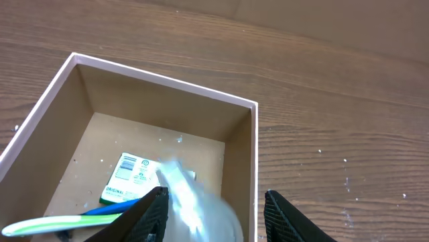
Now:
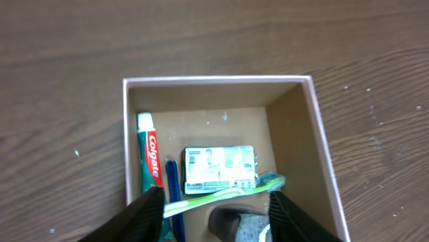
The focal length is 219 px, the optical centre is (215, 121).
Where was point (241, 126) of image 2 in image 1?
[194, 154]
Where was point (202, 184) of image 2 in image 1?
[123, 193]
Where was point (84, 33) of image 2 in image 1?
[83, 40]
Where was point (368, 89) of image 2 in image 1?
[344, 160]
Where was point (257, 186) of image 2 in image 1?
hidden
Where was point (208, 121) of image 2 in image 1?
[160, 138]
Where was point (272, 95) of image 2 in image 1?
[225, 121]
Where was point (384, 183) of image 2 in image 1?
out of view
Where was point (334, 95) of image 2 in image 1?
[305, 154]
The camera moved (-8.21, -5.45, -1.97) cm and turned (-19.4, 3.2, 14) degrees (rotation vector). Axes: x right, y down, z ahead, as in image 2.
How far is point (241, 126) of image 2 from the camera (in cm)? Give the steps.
Match in image 1: (194, 154)
Lens distortion: small
Corrected for the turn = (194, 154) rotated by (19.4, -3.2, -14) degrees = (181, 86)
Parallax in x = 181 - 241 = -60 px
Pixels from centre = 181 - 215 = -34 px
Depth = (focal length × move right - pixels from centre × move ahead) / parallax = (219 × (-8.21) - (-34) × (-1.97)) / (-60) = (-1797.99 - 66.98) / (-60) = -1864.97 / (-60) = 31.1 cm
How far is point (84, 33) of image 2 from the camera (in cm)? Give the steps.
Match in image 1: (83, 40)
Lens distortion: small
Corrected for the turn = (83, 40) rotated by (19.4, -3.2, -14) degrees = (9, -17)
Parallax in x = 9 - 84 = -75 px
Pixels from centre = 9 - 215 = -206 px
Depth = (focal length × move right - pixels from centre × move ahead) / parallax = (219 × (-8.21) - (-206) × (-1.97)) / (-75) = (-1797.99 - 405.82) / (-75) = -2203.81 / (-75) = 29.4 cm
